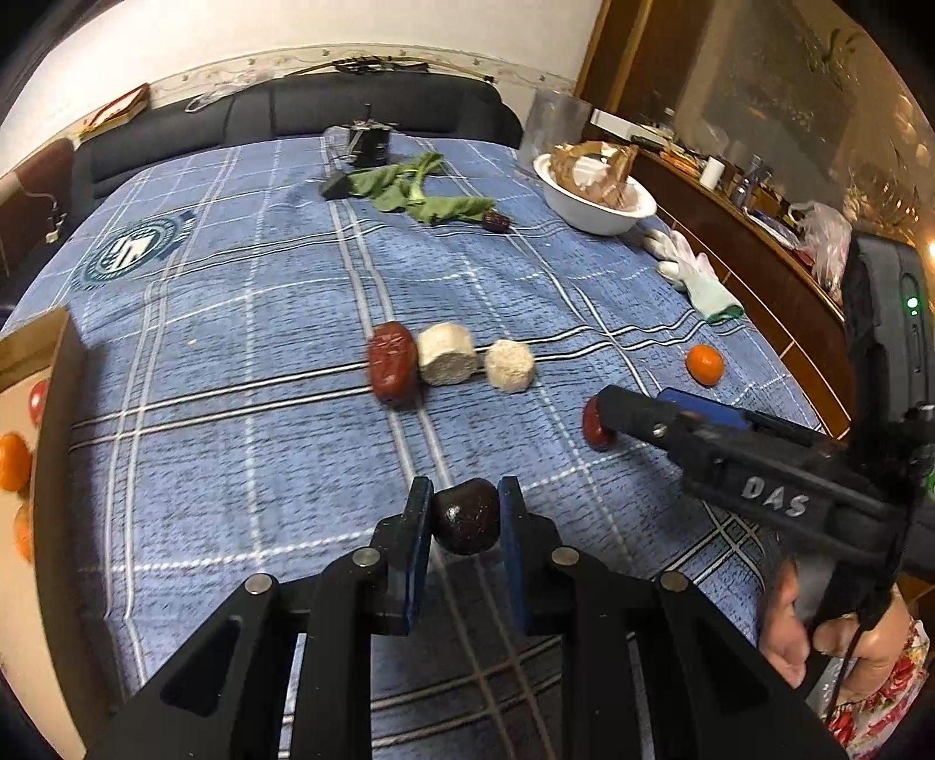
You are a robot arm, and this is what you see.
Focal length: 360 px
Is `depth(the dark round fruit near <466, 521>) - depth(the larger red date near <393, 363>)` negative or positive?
Negative.
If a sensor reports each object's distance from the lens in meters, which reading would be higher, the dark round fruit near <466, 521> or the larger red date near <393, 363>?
The larger red date.
